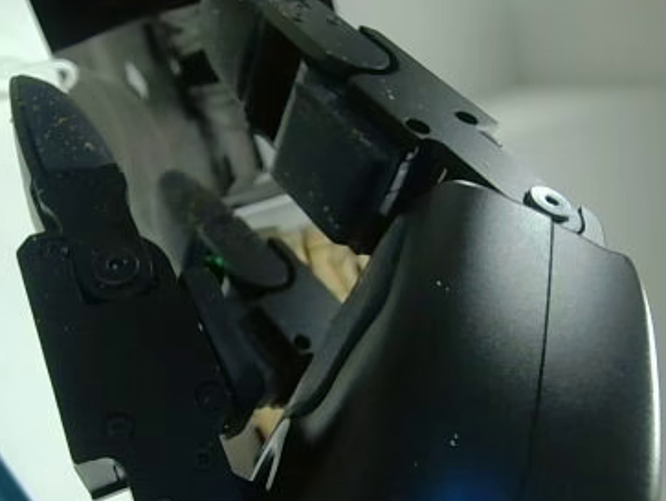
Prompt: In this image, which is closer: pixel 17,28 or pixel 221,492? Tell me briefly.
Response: Between pixel 17,28 and pixel 221,492, the lens is nearest to pixel 221,492.

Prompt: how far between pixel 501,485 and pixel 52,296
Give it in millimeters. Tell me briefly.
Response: The actual distance between pixel 501,485 and pixel 52,296 is close to 64 millimeters.

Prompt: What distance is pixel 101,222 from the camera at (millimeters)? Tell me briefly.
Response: The estimated depth of pixel 101,222 from the camera is 85 millimeters.

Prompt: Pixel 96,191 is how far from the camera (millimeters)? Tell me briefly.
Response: Pixel 96,191 appears at a camera distance of 88 millimeters.

